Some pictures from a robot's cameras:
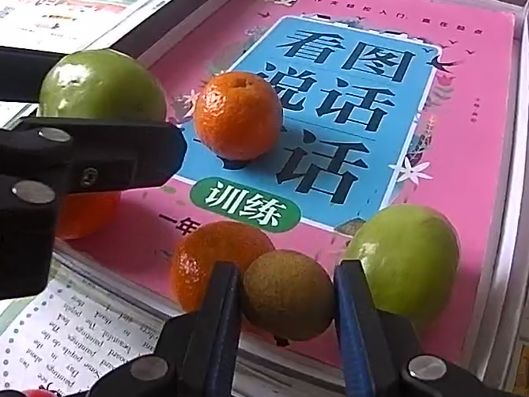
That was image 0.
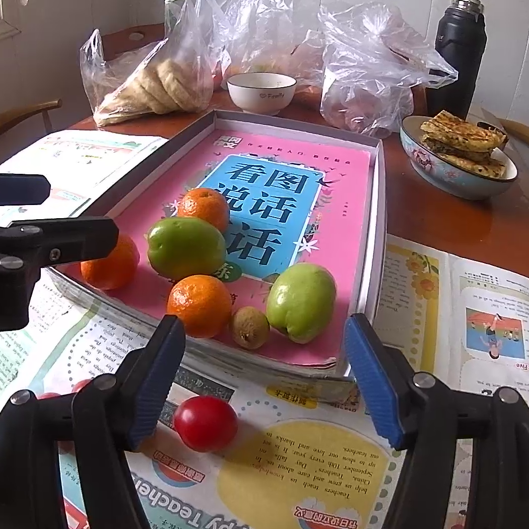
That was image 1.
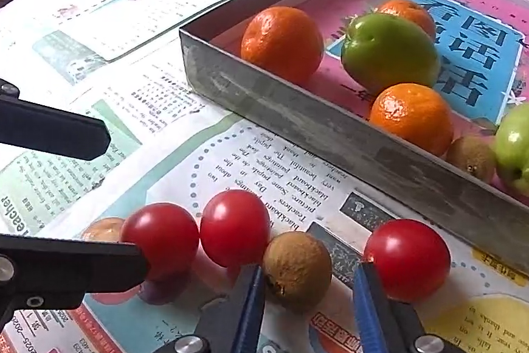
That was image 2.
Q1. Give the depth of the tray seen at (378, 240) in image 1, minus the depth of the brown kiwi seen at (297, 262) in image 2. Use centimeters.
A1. 9.8 cm.

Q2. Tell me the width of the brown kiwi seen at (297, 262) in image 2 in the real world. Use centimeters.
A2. 2.5 cm.

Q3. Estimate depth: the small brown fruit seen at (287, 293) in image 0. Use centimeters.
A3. 11.0 cm.

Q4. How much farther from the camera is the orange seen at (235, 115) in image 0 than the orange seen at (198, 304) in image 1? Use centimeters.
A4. 4.7 cm.

